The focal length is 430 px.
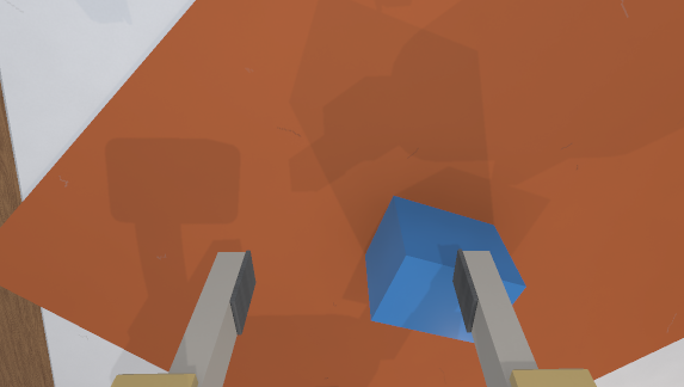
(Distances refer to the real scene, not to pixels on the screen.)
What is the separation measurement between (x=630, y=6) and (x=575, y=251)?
11.7 centimetres

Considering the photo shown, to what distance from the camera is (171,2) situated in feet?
0.52

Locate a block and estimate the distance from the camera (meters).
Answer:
(427, 266), 0.165 meters

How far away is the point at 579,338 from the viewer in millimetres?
254

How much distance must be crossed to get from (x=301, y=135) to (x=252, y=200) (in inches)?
1.56

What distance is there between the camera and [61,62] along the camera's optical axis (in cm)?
16.9

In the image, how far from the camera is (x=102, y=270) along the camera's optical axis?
220 mm

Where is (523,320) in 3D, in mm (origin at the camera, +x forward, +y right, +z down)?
(245, 107, 75)

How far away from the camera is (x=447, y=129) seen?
7.19 inches

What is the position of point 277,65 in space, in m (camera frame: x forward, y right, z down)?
(0.169, -0.024, -0.049)

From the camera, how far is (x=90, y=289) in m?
0.23

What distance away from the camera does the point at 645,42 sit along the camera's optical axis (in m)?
0.16

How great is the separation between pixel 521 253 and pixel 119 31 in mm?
202

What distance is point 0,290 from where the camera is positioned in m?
1.22
